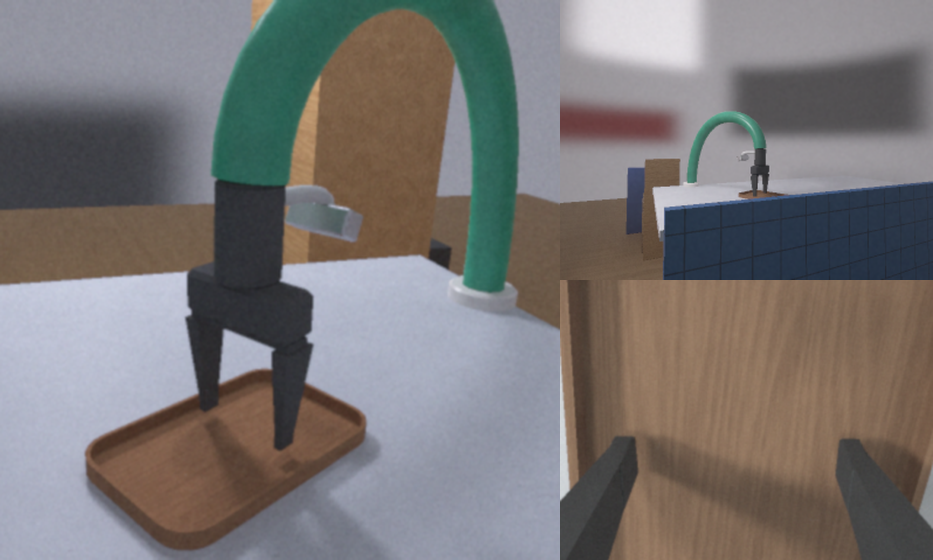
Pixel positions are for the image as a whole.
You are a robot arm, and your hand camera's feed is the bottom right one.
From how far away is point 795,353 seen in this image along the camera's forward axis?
6.32 inches

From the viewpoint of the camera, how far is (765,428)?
0.570 feet

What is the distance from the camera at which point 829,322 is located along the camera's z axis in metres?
0.156

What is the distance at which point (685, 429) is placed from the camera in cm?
17.3

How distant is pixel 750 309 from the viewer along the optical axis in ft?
0.501

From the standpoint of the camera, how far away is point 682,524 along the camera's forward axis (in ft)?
0.635

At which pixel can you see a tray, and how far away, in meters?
(753, 401), 0.169 meters

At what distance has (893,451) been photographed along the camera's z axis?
0.590 ft
